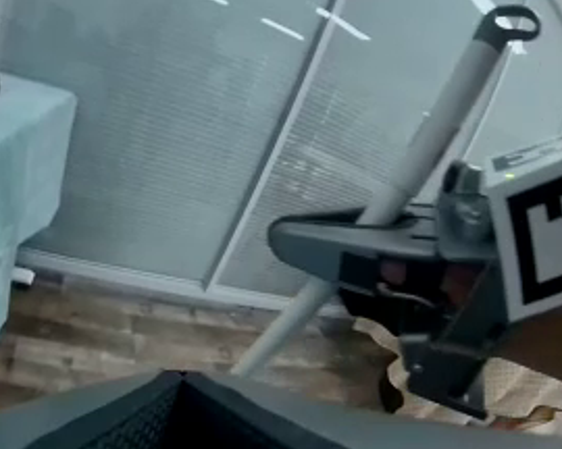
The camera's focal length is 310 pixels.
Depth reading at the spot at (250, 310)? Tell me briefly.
About 161.4 cm from the camera.
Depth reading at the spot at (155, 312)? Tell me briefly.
About 123.2 cm from the camera.
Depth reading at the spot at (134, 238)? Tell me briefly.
About 119.4 cm from the camera.
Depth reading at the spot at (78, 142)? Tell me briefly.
About 91.7 cm from the camera.
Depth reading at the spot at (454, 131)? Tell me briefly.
About 18.5 cm from the camera.
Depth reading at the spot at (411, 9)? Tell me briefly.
About 119.3 cm from the camera.
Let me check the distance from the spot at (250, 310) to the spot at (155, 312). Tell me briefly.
Somewhere around 53.8 cm.
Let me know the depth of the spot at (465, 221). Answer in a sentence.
The depth is 15.9 cm.
